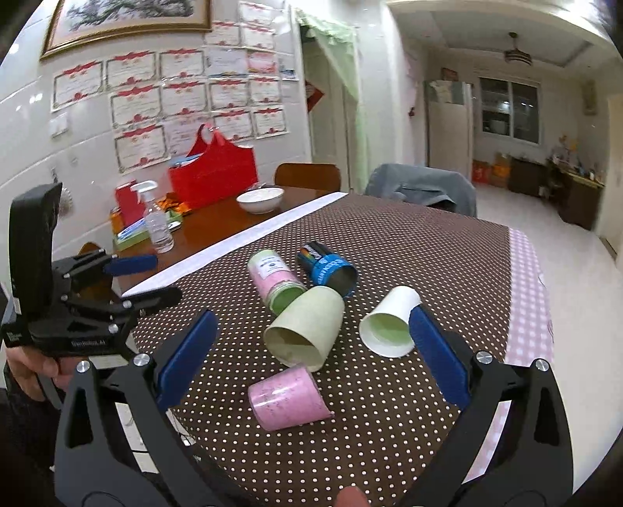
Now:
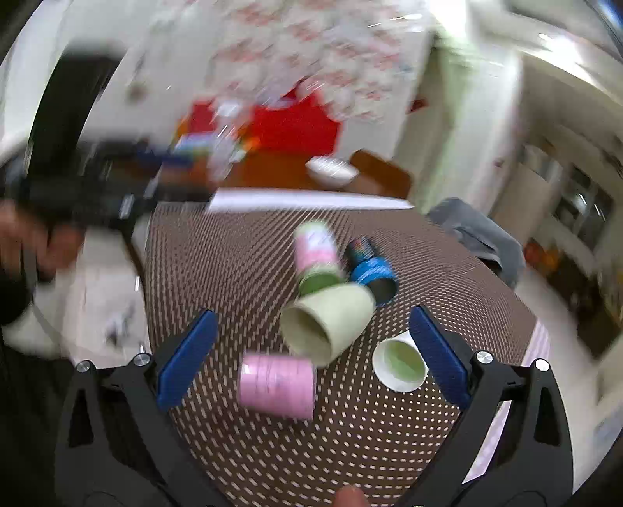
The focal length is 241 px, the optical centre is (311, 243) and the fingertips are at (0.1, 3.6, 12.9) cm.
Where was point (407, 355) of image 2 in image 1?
[390, 322]
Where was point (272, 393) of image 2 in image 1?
[285, 408]
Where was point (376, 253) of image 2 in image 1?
[325, 250]
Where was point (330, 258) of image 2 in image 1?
[287, 274]
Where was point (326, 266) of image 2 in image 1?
[286, 283]
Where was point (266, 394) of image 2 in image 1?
[280, 411]
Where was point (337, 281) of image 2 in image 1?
[301, 291]
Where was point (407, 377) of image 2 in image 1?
[401, 341]
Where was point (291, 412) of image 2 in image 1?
[306, 418]
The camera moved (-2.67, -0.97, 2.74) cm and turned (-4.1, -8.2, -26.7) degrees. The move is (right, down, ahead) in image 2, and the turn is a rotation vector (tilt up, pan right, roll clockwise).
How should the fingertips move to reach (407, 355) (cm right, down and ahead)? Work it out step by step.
In image 1: (390, 322)
Lens distortion: too large to triangulate
Estimated depth ~ 25.4 cm
Right of the camera ~ 11.7 cm
Down from the camera ~ 13.6 cm
Offset = (right, down, depth) - fingertips = (11.7, 13.6, 25.4) - (0.1, 3.6, 12.9) = (11.6, 10.0, 12.5) cm
Between the fingers? no
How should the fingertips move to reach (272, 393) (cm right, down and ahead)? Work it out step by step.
In image 1: (285, 408)
Lens distortion: noticeable, but triangulation still works here
Without the rotation = (285, 408) rotated by (4.1, 8.2, 26.7) degrees = (256, 361)
Parallax in y = 361 - 393 = -32 px
Pixels from centre = 361 - 243 = 118 px
Depth = (focal length * move down - pixels from centre * move ahead) / parallax = (241 * (-0.97) - 118 * 2.74) / (-32) = (-233.77 - 323.32) / (-32) = -557.09 / (-32) = 17.4 cm
Right of the camera ~ -3.3 cm
Down from the camera ~ 12.6 cm
Offset = (right, down, depth) - fingertips = (-3.3, 12.6, 17.4) - (0.1, 3.6, 12.9) = (-3.4, 9.0, 4.5) cm
Between the fingers? no
